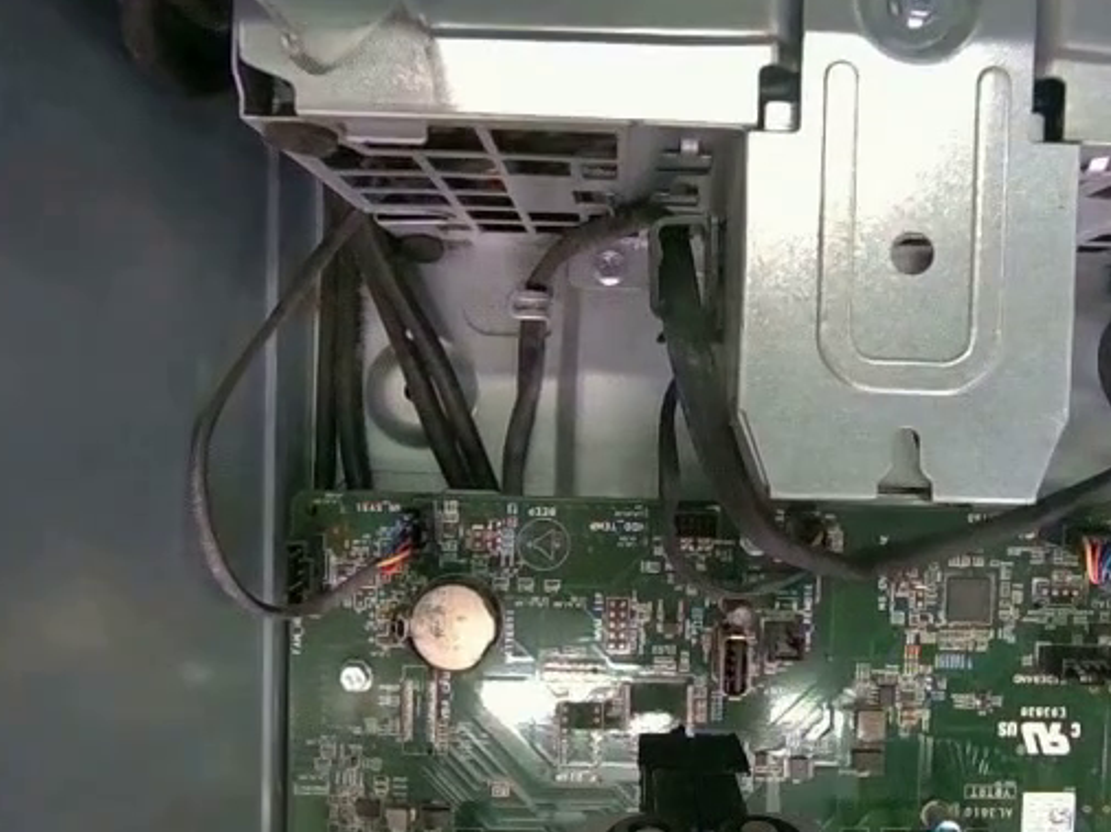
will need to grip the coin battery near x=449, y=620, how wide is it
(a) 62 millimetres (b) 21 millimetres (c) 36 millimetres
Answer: b
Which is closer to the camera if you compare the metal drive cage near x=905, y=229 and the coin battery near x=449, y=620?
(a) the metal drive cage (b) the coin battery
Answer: a
